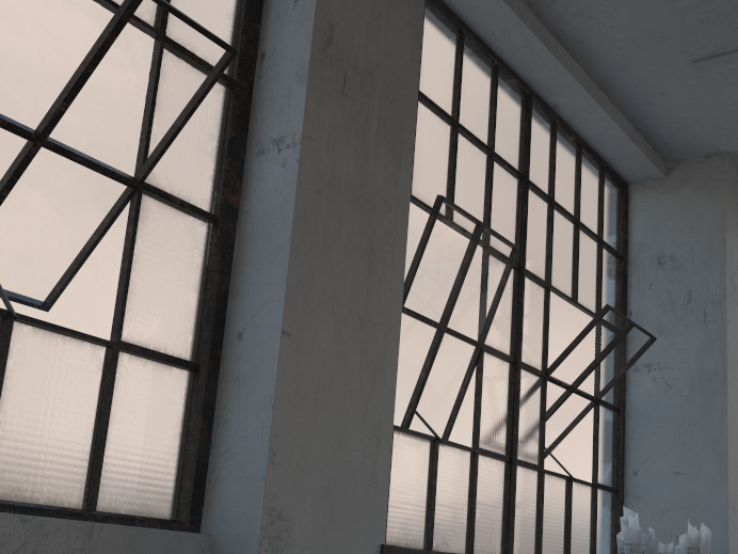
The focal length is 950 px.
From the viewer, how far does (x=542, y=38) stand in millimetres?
4291

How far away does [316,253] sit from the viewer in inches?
111

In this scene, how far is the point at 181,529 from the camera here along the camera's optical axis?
257 cm

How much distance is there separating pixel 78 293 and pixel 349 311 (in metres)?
13.6

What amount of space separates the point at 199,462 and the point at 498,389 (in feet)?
5.91

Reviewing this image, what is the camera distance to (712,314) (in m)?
5.03

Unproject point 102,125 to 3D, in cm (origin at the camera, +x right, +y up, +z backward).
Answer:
(-68, 38, -250)

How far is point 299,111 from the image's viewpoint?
289 centimetres

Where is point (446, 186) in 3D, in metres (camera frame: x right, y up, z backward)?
(0.32, 0.38, -3.97)

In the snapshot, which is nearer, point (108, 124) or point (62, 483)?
point (62, 483)

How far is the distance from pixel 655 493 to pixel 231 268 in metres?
3.06

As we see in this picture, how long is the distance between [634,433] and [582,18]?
2.24 meters

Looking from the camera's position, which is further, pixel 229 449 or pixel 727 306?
pixel 727 306

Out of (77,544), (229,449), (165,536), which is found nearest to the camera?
(77,544)

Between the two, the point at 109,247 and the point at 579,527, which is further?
the point at 109,247

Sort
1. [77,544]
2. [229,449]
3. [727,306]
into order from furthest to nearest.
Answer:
[727,306] → [229,449] → [77,544]

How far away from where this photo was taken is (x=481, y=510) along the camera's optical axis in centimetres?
388

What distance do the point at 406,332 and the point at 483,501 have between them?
0.84 m

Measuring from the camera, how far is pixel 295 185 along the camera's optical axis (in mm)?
2800

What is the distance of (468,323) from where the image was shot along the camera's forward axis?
3.94 m

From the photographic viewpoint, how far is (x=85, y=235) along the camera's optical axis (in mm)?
2672

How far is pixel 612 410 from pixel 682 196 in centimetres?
129

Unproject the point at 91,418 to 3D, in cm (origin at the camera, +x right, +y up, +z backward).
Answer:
(-71, -36, -243)
